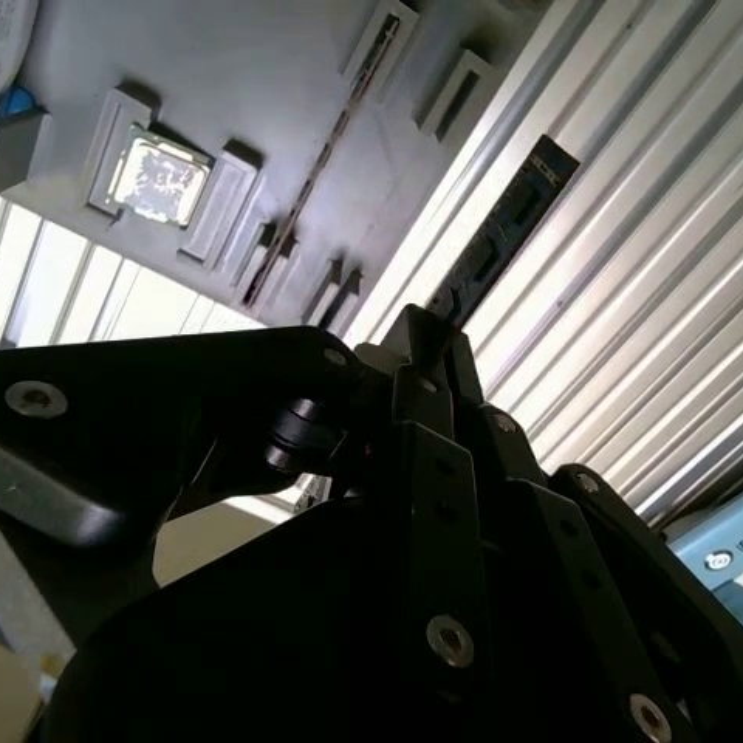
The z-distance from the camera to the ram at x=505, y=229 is 14.0 cm.
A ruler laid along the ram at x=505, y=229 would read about 4.6 cm.
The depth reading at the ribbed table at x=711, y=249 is 30.2 cm.
